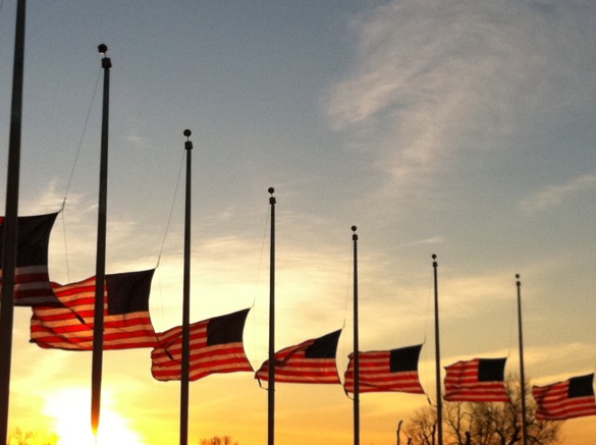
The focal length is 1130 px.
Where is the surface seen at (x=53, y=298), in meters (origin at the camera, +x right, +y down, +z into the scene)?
(-4.68, 1.47, 22.16)

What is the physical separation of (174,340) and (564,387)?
64.2ft

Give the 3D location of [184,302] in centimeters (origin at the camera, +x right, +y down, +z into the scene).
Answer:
(-298, 214, 3027)

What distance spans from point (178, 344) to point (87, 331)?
17.9 ft

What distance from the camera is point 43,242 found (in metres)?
22.2

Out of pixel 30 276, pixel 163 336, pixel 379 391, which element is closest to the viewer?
pixel 30 276

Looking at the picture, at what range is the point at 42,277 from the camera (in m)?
22.1

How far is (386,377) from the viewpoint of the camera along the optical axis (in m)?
37.9

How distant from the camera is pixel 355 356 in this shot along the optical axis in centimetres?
3816

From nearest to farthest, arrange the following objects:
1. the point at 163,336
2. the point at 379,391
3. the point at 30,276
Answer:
the point at 30,276 → the point at 163,336 → the point at 379,391

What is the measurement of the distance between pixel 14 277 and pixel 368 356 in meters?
20.0

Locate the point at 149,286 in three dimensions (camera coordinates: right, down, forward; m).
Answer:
(-3.61, 1.57, 27.97)

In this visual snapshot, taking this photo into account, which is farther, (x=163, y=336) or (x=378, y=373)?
(x=378, y=373)

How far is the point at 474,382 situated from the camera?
41.1 m

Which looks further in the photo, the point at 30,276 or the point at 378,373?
the point at 378,373

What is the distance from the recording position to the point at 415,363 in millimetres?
37897

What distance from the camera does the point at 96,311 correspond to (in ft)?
78.4

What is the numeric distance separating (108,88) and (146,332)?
20.0 feet

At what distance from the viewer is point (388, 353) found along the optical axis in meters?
38.0

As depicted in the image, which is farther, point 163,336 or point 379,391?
point 379,391

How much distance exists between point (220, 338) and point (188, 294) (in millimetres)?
1712

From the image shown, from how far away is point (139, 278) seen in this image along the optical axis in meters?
27.9

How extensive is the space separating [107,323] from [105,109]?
5309 millimetres
